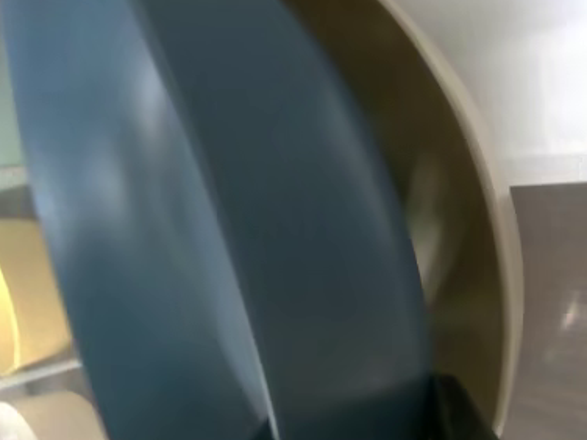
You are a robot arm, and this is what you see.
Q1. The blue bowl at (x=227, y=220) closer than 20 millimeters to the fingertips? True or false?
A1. false

